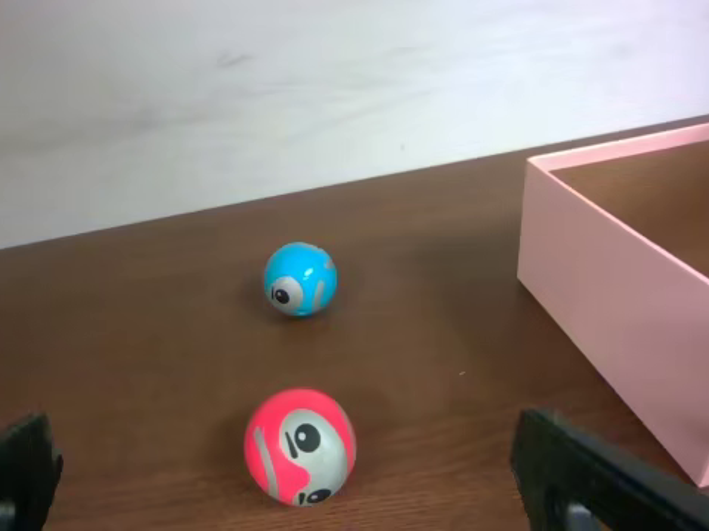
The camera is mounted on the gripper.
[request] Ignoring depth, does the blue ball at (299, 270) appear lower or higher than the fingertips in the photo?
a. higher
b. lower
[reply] a. higher
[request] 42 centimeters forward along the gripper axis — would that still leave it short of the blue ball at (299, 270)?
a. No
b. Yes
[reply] a. No
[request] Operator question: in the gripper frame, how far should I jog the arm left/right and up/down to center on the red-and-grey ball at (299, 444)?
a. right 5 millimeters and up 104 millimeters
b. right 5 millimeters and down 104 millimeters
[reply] b. right 5 millimeters and down 104 millimeters
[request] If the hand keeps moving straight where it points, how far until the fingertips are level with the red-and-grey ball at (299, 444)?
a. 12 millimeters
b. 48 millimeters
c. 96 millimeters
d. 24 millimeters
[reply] c. 96 millimeters
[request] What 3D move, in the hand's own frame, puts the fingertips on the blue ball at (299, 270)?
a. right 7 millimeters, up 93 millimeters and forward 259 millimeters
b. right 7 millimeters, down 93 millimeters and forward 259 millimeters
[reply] b. right 7 millimeters, down 93 millimeters and forward 259 millimeters
